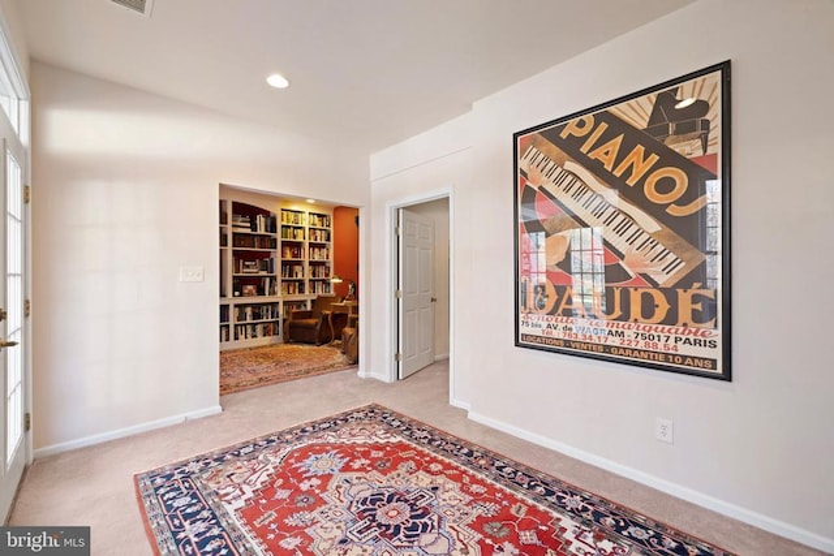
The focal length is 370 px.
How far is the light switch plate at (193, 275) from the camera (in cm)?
312.3
